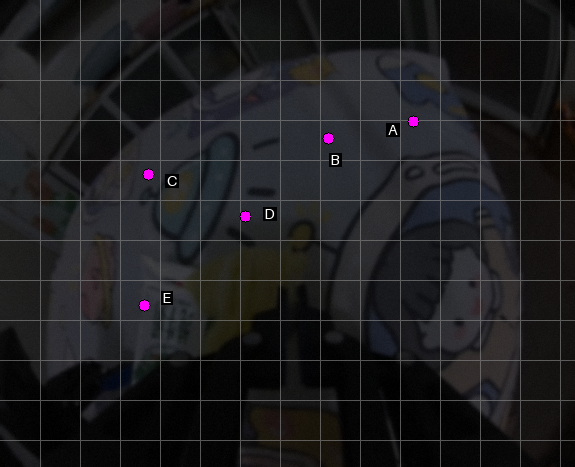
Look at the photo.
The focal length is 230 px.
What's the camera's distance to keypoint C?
31.7 centimetres
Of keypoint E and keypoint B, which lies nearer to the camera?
Keypoint E
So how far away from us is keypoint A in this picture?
18.0 centimetres
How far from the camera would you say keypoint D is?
20.5 centimetres
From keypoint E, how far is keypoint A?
29.6 centimetres
